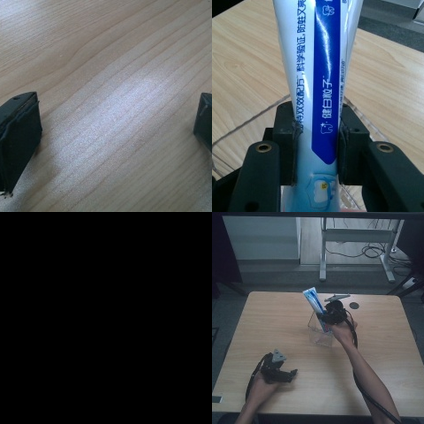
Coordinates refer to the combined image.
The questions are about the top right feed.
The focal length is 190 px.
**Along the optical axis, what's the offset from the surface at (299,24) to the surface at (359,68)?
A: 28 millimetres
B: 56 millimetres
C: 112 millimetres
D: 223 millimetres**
D

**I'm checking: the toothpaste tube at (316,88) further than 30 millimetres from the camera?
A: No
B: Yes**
B

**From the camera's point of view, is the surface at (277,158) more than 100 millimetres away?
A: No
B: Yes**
A

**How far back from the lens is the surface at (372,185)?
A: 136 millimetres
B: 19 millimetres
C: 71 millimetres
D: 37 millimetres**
C

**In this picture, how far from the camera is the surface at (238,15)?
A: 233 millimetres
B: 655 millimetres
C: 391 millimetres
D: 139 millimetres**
C

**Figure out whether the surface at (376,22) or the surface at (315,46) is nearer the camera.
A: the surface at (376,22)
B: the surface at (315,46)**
B

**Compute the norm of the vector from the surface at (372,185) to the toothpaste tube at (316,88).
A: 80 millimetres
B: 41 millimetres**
B

